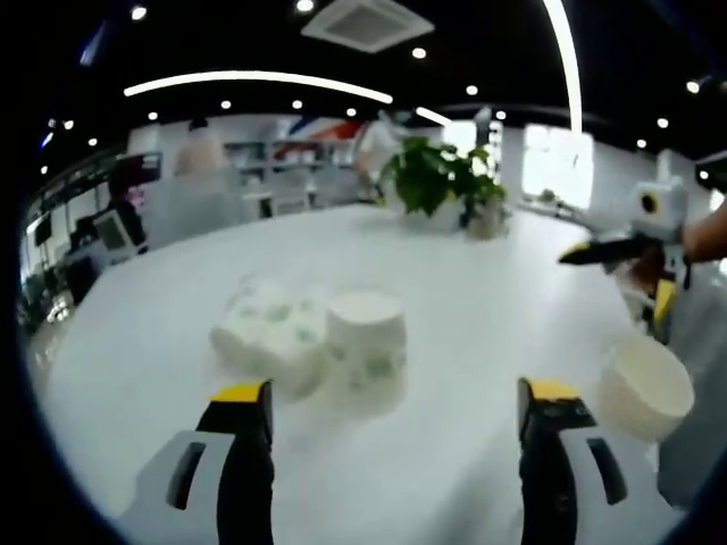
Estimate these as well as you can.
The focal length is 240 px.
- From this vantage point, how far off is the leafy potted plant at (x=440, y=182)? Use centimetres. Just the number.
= 63.0
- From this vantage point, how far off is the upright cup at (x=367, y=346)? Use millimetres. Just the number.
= 145
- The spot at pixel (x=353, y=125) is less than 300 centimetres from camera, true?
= no
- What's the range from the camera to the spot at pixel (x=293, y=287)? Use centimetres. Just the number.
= 35.8
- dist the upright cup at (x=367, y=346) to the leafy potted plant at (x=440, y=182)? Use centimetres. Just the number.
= 59.9
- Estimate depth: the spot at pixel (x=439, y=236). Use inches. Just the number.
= 26.8
